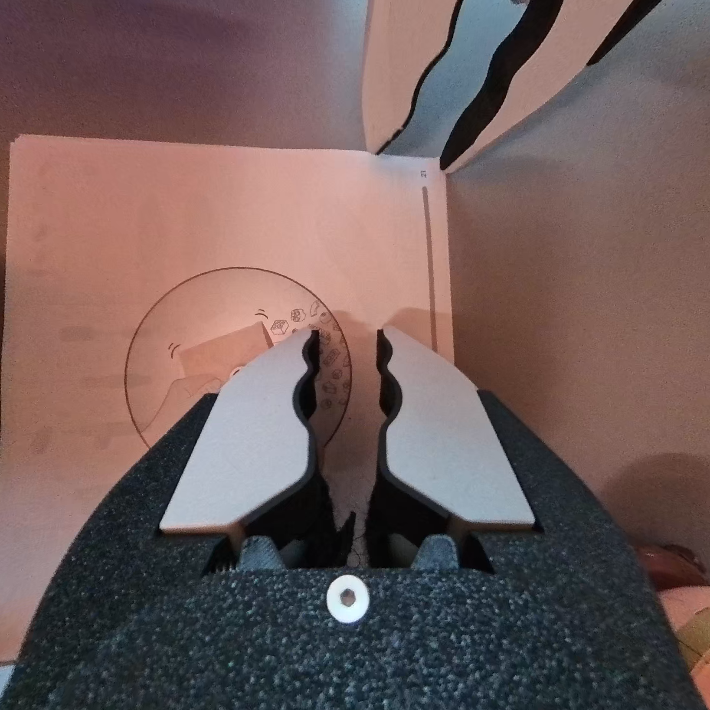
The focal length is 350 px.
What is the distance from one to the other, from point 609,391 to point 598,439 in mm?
23

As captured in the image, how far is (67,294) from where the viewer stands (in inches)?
5.29

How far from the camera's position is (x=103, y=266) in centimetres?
13.7

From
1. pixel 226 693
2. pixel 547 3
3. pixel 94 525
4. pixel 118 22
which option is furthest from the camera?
pixel 118 22

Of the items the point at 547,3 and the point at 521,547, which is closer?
the point at 521,547

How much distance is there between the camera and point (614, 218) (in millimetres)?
173

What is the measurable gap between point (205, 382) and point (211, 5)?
16.4cm

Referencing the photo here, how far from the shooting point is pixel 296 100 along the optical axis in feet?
0.506

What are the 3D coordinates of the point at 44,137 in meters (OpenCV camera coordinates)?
(-0.124, -0.087, 0.137)

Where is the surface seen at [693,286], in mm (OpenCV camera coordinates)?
(168, -34, 177)

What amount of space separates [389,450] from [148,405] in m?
0.107

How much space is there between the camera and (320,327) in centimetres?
14.9

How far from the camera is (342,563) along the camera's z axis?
0.142m

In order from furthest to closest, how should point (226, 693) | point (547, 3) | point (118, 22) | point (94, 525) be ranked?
point (118, 22) > point (547, 3) > point (94, 525) > point (226, 693)

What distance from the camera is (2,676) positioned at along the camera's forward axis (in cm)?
11.8

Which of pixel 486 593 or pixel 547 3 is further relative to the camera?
pixel 547 3

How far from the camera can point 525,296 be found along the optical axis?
0.537 ft

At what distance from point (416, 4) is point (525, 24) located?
0.046m

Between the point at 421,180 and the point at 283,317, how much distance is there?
89 millimetres

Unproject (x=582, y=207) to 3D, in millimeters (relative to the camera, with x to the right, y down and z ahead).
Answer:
(109, -71, 171)

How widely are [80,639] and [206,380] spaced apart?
0.324ft

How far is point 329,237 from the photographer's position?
0.152m

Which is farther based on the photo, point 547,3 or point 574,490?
point 547,3
